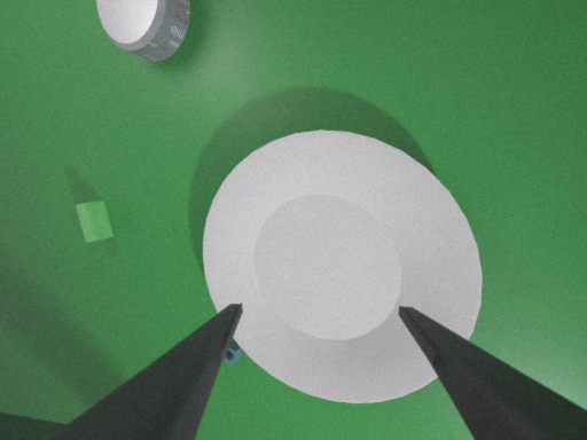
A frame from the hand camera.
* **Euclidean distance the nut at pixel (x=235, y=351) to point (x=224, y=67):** 291 millimetres
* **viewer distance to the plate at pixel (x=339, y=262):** 232 millimetres
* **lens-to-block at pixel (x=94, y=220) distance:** 327 millimetres
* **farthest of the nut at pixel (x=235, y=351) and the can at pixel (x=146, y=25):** the nut
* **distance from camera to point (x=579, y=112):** 162 millimetres
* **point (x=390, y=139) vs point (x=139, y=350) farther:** point (x=139, y=350)
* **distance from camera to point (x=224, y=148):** 260 millimetres
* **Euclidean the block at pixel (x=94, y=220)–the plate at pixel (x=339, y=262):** 306 millimetres
